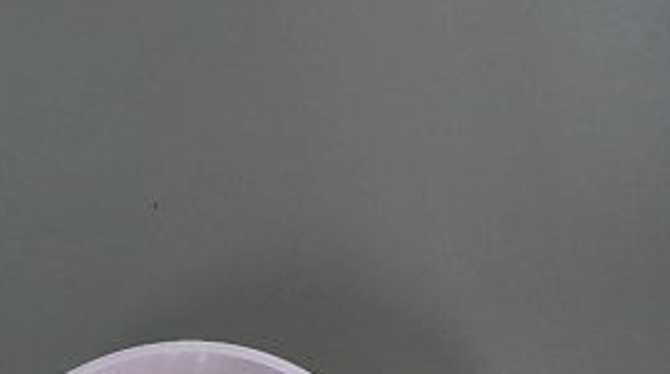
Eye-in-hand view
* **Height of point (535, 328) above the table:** 0.0 cm
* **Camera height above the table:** 42.7 cm
